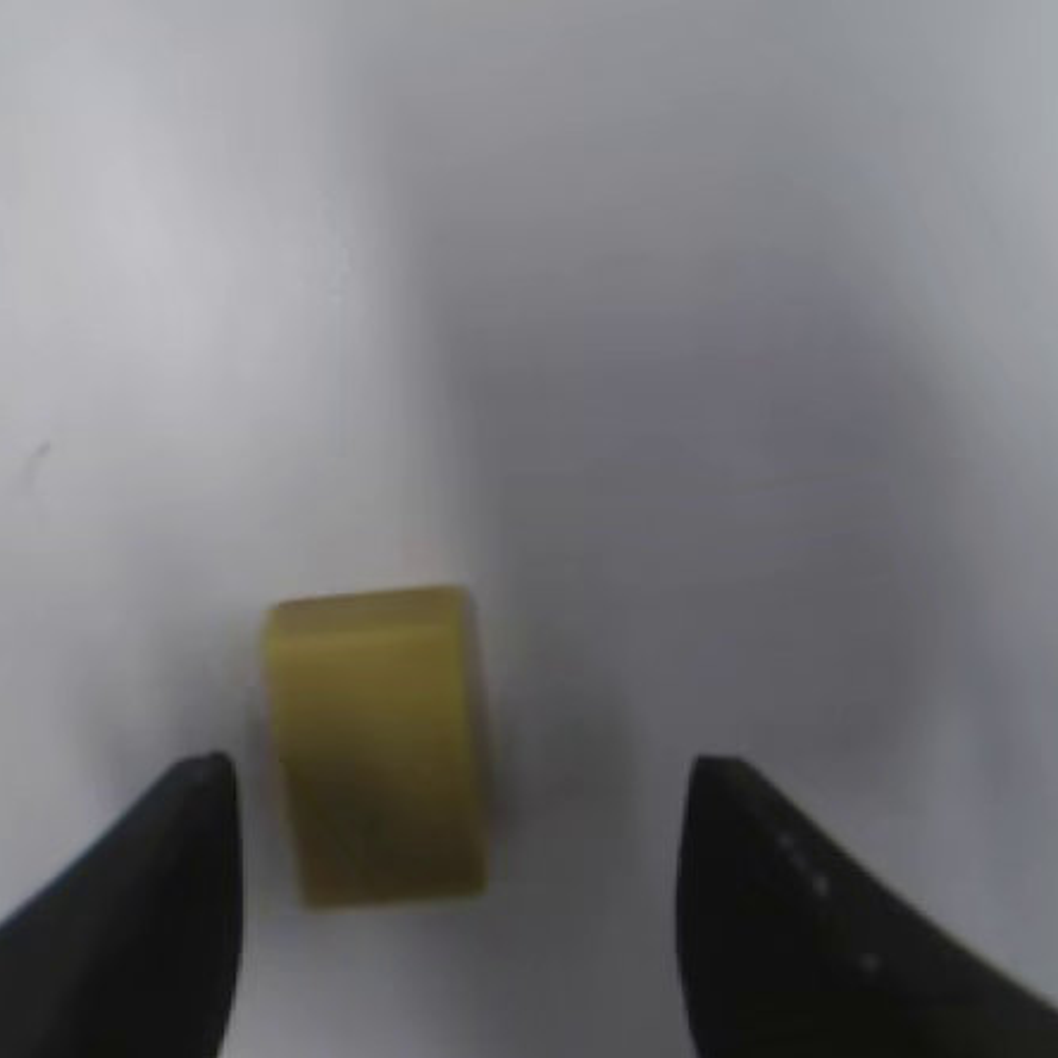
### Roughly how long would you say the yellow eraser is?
3.4cm

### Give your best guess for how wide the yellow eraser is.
2.1cm

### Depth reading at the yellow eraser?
12.6cm

